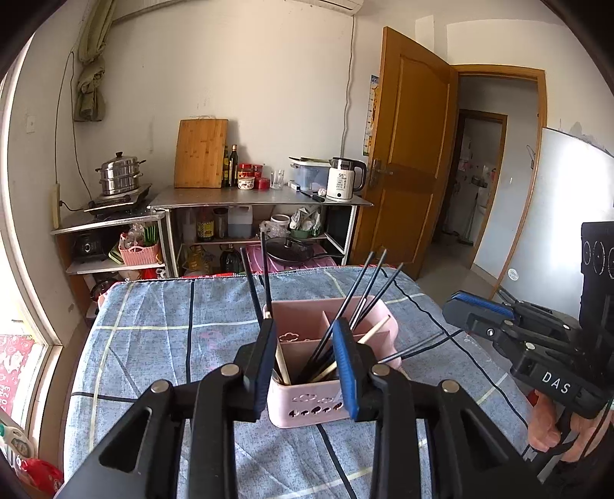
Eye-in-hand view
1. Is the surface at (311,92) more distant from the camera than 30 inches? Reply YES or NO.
YES
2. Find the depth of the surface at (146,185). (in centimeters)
About 108.6 centimeters from the camera.
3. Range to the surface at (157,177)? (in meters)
1.231 meters or so.
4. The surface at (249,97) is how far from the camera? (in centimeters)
Roughly 119.3 centimeters.
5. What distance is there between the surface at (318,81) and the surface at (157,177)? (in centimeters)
About 124.3 centimeters.
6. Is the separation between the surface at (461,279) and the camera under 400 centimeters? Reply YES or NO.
YES
